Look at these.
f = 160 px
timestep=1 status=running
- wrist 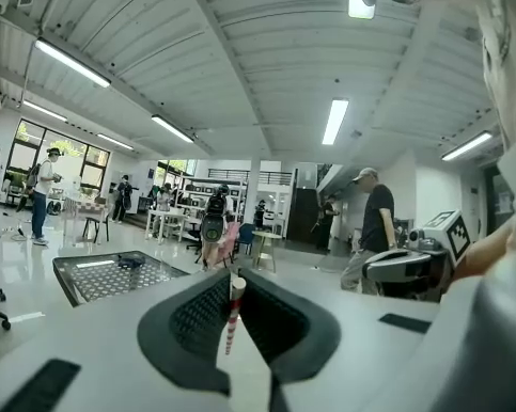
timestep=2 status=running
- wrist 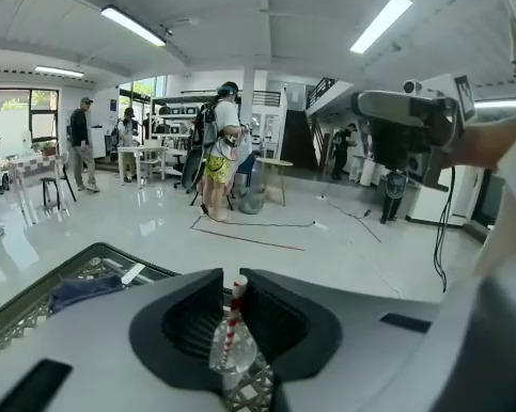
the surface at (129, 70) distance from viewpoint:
2.57 metres
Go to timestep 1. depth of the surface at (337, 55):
1.33 metres
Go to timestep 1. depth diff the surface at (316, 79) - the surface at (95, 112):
-0.53 metres
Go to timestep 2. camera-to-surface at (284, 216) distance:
2.39 metres
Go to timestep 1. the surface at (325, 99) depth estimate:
2.15 metres
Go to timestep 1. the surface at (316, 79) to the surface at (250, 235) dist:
3.24 metres
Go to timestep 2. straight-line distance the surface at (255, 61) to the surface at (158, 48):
2.07 metres
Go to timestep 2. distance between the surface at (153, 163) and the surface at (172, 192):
0.97 metres
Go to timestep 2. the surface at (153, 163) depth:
2.84 metres
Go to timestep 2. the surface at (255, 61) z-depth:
2.70 metres
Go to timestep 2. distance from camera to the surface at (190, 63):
2.70 metres
